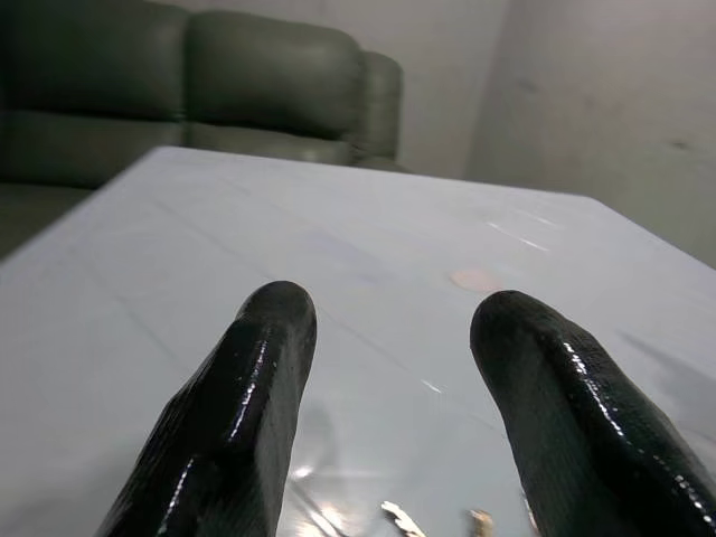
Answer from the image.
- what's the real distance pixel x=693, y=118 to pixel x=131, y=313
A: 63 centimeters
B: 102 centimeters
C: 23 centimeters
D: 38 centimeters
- B
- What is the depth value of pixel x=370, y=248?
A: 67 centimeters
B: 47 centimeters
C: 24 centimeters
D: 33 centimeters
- B
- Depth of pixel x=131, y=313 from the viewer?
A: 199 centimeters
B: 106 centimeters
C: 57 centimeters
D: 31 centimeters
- D
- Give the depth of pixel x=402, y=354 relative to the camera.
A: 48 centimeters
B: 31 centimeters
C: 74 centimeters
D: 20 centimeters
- B
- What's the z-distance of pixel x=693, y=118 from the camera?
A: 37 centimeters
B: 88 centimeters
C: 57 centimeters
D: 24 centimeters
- B
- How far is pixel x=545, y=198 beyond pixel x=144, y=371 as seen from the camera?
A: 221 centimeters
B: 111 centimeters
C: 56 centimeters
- C
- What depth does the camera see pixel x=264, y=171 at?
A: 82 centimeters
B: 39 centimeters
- A
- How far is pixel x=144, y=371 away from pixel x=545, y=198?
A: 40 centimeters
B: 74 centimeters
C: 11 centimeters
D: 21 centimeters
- B
